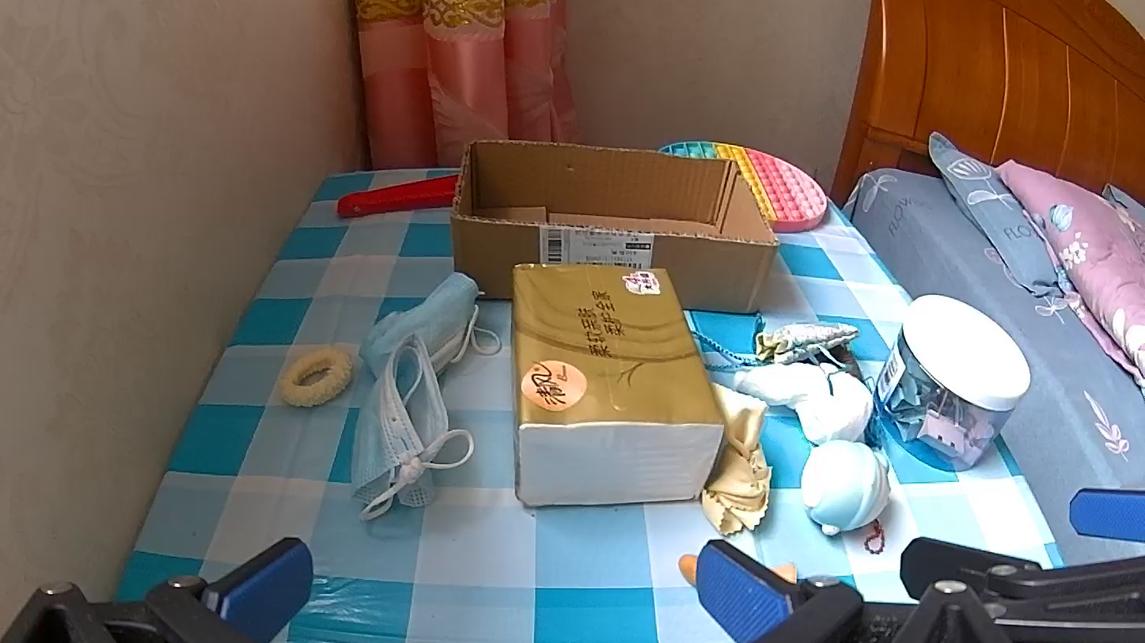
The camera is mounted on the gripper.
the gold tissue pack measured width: 3.7 in
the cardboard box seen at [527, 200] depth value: 19.3 in
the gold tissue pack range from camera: 10.1 in
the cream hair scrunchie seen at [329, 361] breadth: 1.9 in
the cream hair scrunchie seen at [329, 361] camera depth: 14.0 in
